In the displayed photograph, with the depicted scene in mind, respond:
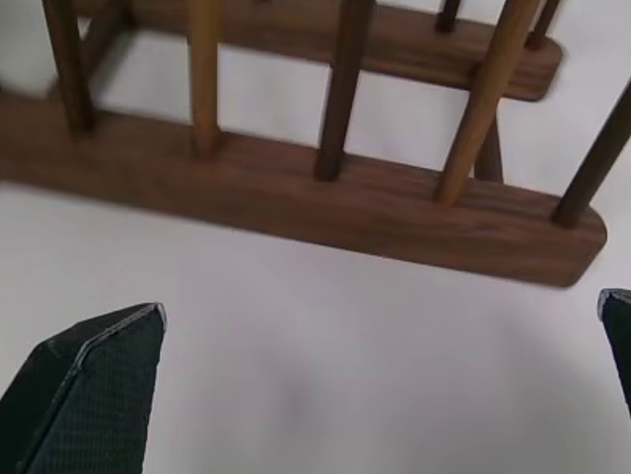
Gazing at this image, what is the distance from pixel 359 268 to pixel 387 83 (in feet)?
0.33

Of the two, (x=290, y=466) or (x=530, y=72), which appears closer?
(x=290, y=466)

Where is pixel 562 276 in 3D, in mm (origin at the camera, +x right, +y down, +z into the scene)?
(78, 13, 196)

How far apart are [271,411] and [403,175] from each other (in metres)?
0.09

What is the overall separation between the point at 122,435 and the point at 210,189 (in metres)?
0.12

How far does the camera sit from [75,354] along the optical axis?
0.242ft

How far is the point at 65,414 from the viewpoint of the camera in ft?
0.22

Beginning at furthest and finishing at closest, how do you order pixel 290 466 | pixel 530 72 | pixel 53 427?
pixel 530 72 > pixel 290 466 > pixel 53 427

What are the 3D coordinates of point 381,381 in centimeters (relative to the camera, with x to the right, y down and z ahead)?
(1.8, 4.0, 16.9)

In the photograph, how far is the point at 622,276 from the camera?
206mm

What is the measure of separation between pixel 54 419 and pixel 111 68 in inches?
8.41

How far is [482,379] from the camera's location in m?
0.17

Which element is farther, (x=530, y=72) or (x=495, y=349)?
(x=530, y=72)

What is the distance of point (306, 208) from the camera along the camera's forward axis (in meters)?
0.19

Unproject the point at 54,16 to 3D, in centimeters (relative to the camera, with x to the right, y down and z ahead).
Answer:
(-7.1, -6.0, 17.5)

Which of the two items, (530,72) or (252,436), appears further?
(530,72)

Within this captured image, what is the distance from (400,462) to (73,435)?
0.337 ft

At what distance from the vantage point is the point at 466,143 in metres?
0.18

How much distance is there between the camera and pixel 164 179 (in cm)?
19.6

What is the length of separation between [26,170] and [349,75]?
0.11m

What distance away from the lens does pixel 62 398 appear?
6.7 cm

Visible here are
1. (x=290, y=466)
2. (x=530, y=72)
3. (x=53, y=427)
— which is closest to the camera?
(x=53, y=427)

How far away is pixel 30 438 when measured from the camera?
6.1 cm
